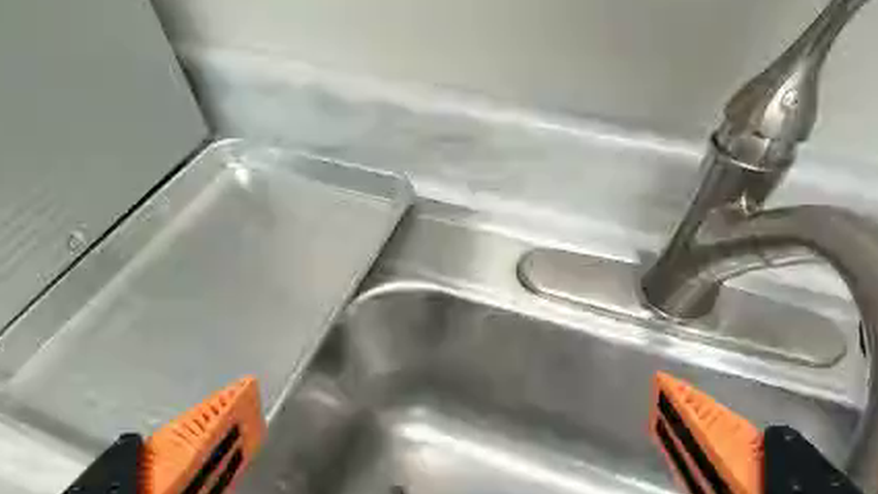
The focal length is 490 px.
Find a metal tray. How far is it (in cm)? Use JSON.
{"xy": [220, 284], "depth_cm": 43.2}
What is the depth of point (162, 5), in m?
0.492
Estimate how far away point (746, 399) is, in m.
0.385
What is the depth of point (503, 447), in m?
0.523
